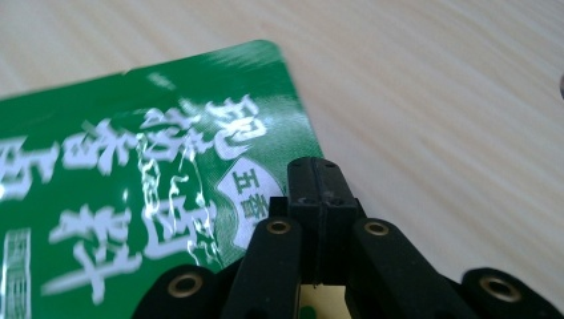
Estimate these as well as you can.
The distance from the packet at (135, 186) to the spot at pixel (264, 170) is five centimetres.
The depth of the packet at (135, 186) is eleven centimetres.
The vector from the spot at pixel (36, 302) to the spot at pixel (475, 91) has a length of twenty centimetres.
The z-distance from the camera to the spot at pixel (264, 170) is twelve centimetres.
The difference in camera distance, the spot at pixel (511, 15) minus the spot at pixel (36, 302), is eight centimetres.
